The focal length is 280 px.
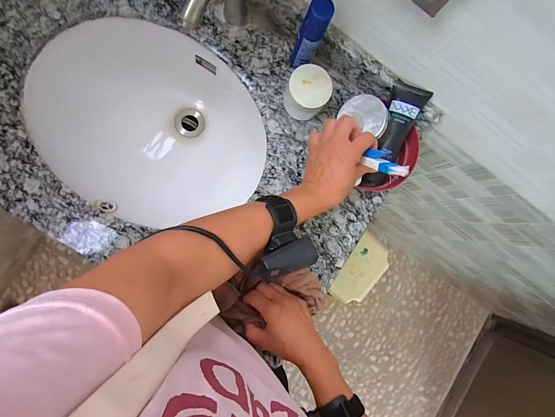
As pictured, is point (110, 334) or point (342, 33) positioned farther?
point (342, 33)

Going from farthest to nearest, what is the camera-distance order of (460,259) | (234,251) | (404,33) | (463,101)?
(460,259) → (463,101) → (404,33) → (234,251)

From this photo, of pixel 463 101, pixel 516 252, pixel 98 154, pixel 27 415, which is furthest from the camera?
pixel 516 252

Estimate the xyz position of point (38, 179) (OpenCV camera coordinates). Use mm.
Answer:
(-355, -43, 415)

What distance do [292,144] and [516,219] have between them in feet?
1.711

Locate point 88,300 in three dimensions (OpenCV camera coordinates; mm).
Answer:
(-118, 57, 174)

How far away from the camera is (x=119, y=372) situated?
167 millimetres

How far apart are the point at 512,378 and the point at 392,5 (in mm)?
1800

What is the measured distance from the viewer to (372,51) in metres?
0.429

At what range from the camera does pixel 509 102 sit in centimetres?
37.1

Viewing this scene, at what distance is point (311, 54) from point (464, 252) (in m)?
0.857

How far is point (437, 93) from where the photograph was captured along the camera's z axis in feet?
1.402

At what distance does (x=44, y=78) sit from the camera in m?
0.449

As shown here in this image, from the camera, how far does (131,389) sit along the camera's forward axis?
16.4 centimetres

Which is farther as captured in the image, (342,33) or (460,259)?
(460,259)

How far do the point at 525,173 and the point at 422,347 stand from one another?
4.198 feet

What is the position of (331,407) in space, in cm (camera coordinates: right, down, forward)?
(6.7, 24.5, 34.6)

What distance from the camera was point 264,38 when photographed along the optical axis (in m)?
0.472

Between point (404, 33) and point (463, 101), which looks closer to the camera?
point (404, 33)

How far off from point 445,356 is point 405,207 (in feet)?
3.551

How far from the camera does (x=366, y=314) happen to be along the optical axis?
1365mm

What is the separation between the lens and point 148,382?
17.6cm

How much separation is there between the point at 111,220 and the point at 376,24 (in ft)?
1.570
